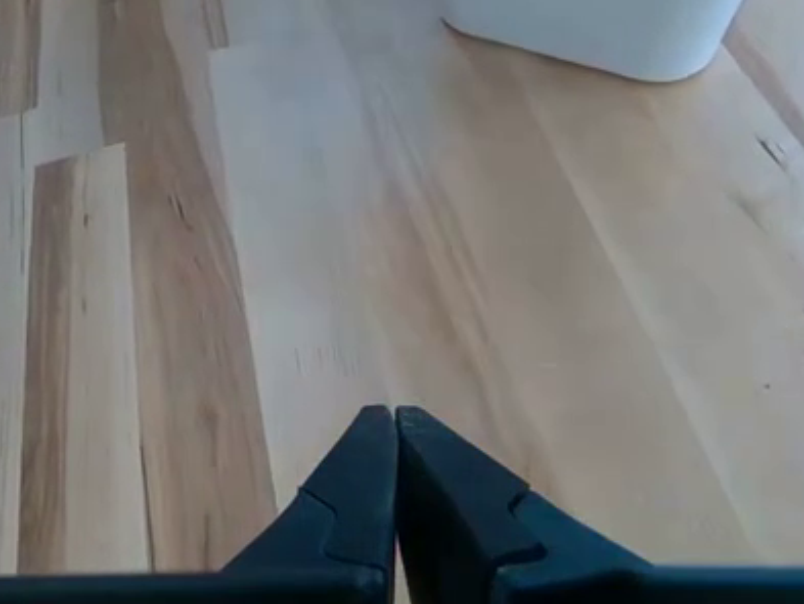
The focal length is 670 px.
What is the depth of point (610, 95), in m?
0.279
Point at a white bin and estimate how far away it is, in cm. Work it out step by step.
Pixel: (635, 19)
Endpoints: (447, 16), (731, 16)
Apparent size = 731 - 447 = 284 px
Actual size ≈ 11.6 cm
Depth = focal length * actual size / apparent size = 670 * 11.6 / 284 = 27.4 cm
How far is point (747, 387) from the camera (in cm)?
21.1
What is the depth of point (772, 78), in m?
0.271
